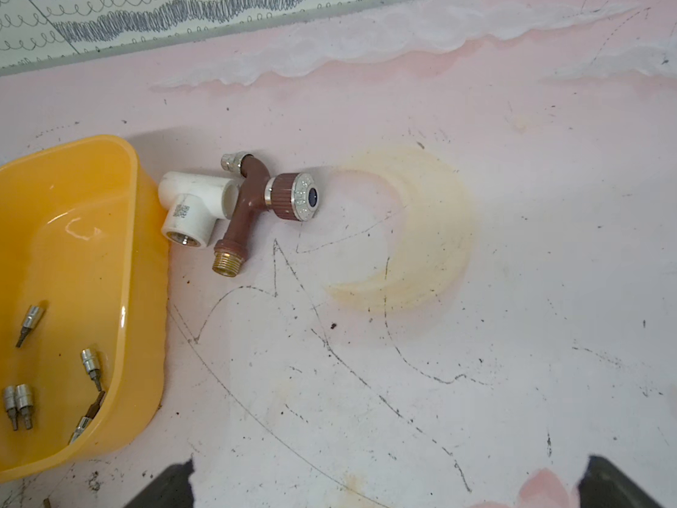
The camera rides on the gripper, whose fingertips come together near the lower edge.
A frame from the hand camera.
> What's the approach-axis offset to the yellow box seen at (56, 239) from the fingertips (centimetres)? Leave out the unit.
28.8
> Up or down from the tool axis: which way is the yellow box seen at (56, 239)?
down
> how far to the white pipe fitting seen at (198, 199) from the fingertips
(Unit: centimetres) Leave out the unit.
30.9
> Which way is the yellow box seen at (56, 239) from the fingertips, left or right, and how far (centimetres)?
31.5 left
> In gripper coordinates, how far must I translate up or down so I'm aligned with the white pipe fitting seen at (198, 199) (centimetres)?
3.3 down
